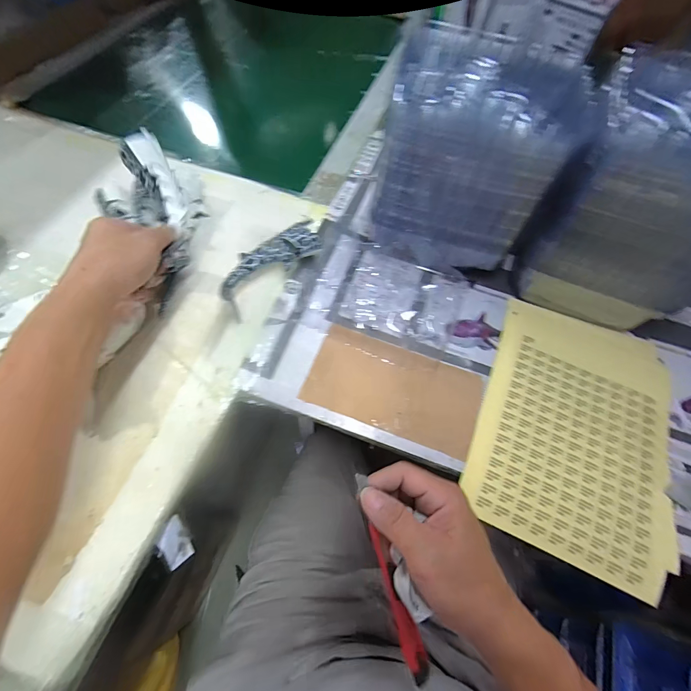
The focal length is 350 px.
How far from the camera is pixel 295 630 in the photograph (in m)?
0.410

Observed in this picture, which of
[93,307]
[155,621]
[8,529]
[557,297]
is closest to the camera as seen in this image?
[8,529]

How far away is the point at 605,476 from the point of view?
398 mm

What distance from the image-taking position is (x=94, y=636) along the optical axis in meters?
0.305

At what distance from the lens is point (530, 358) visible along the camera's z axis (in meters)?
0.464

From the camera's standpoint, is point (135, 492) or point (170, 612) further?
point (170, 612)

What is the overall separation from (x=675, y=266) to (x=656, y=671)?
61.9 centimetres

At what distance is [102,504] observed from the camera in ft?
1.143

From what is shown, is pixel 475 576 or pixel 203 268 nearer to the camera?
pixel 475 576

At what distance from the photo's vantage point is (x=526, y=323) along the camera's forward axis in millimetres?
494

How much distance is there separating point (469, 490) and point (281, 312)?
0.307 m

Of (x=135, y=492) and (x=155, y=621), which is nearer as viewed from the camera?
(x=135, y=492)

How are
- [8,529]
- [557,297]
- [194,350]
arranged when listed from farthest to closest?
[557,297]
[194,350]
[8,529]

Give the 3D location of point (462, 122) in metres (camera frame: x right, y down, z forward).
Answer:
(0.121, -0.230, 0.364)

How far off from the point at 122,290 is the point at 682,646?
88.8cm

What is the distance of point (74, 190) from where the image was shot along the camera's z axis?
58.7cm

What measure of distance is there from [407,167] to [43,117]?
69.6 centimetres

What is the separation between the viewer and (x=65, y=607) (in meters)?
0.306

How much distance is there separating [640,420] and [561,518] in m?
0.170

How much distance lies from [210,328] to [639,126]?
1.651 feet

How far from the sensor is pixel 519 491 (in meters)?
0.384

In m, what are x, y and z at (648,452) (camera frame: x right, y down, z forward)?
(0.356, 0.126, 0.414)

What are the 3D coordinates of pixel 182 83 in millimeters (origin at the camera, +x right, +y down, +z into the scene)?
(-343, -552, 743)
